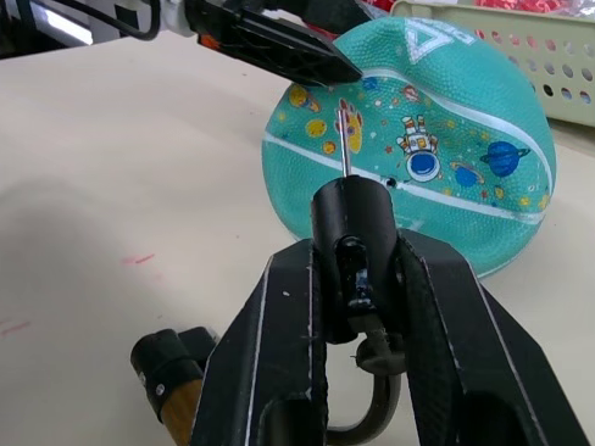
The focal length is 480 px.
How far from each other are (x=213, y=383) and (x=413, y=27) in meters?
0.24

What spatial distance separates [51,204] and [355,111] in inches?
10.26

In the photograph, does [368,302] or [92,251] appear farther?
[92,251]

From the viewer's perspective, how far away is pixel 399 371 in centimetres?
9.5

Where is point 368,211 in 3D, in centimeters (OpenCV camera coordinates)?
(1.3, -0.2, 8.8)

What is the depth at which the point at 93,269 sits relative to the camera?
0.33 metres

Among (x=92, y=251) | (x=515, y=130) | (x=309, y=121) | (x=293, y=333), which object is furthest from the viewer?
(x=92, y=251)

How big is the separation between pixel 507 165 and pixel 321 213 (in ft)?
0.57

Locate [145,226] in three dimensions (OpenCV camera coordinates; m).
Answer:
(-0.116, 0.002, 0.366)

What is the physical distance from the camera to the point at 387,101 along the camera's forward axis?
10.80 inches

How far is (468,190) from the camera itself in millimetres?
258

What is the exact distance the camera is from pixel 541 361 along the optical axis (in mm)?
63

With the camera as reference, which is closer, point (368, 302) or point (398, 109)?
point (368, 302)

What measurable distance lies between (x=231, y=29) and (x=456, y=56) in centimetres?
11.8

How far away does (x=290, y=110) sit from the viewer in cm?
28.3

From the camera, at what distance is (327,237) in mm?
88

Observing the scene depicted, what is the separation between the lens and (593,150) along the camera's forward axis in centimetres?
47.4

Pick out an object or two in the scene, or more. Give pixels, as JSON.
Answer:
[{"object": "needle", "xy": [344, 151]}]
